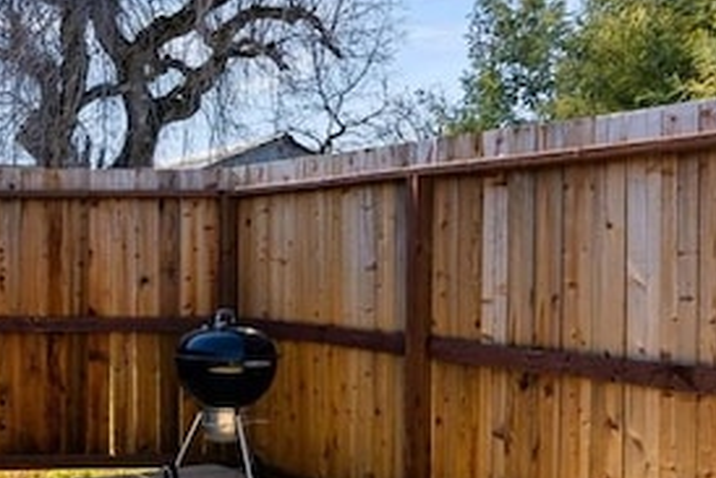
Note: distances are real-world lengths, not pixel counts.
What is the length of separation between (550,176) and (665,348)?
882 mm

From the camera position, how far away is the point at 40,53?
35.4ft

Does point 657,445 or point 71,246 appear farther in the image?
point 71,246

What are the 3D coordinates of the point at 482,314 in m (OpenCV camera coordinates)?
(0.54, 0.34, 4.63)

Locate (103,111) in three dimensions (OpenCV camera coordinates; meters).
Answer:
(-2.88, -1.45, 11.20)

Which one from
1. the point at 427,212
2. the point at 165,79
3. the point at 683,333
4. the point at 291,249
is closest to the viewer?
the point at 683,333

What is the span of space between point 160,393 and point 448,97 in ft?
26.1

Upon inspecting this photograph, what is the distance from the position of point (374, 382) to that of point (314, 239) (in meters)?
0.94

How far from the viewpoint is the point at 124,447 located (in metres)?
6.25

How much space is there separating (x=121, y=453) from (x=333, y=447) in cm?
150

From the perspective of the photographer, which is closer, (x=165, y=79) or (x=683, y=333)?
(x=683, y=333)

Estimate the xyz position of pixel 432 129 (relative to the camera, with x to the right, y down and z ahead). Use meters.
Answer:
(0.88, -1.36, 13.03)

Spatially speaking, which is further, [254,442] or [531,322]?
[254,442]

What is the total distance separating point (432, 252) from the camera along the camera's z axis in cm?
489

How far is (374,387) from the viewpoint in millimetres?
5274

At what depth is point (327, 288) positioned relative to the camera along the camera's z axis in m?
5.64

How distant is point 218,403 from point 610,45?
7.11 metres

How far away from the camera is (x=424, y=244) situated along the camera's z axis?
4.89 m

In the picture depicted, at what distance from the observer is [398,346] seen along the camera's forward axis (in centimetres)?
508

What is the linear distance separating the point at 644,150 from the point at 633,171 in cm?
13

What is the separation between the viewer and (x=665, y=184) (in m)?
3.80

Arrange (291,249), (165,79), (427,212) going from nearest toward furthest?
(427,212), (291,249), (165,79)

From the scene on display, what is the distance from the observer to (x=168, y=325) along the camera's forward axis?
20.6ft
